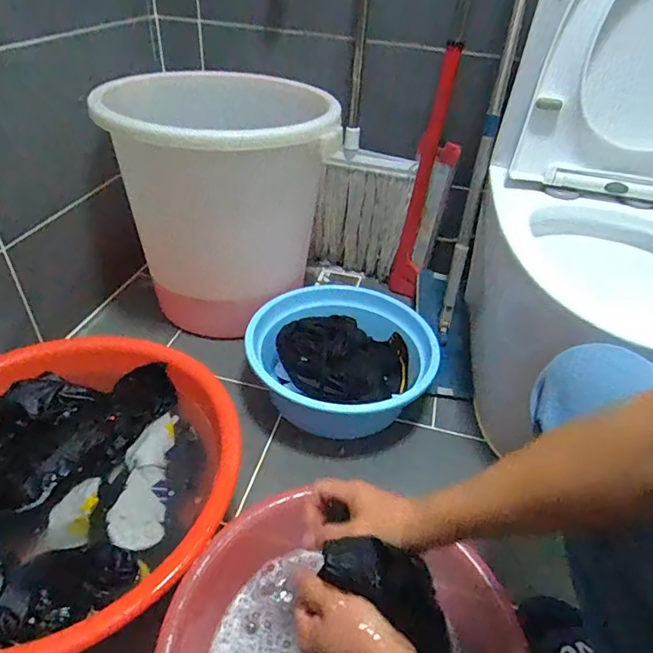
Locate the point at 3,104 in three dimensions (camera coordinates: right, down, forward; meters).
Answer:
(-0.566, -0.389, 0.844)

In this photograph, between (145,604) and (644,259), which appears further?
(644,259)

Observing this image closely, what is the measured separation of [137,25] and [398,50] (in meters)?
0.674

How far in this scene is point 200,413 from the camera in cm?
82.2

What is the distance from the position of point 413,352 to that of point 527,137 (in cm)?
48.0

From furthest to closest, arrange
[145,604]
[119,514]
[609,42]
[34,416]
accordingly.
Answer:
[609,42] → [34,416] → [119,514] → [145,604]

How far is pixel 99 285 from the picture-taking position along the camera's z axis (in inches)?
44.97

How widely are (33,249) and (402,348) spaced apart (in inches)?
32.83

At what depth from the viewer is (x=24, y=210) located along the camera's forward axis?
92.5 centimetres

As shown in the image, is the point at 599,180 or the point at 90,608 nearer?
the point at 90,608

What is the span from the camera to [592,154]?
88.0cm

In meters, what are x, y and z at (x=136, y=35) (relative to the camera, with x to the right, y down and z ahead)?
(-0.490, -0.749, 1.237)

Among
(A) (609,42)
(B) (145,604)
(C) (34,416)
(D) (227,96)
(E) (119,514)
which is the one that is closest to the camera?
(B) (145,604)

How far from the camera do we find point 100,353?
2.783 feet

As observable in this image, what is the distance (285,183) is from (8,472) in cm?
94.8

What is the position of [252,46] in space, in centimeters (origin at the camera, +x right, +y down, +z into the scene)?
(-19.0, -72.3, 124.3)

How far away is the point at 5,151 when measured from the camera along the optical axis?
0.860 metres

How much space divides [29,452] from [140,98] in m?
0.779

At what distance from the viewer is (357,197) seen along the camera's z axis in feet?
4.349

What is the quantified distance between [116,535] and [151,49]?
1215 millimetres

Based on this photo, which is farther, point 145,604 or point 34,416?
point 34,416

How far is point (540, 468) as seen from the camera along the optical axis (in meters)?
0.405

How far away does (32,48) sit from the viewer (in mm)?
882
